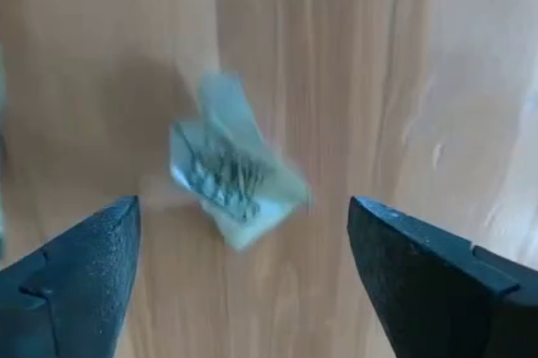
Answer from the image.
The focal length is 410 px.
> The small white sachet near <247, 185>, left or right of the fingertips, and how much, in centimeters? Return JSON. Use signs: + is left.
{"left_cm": 0.1}
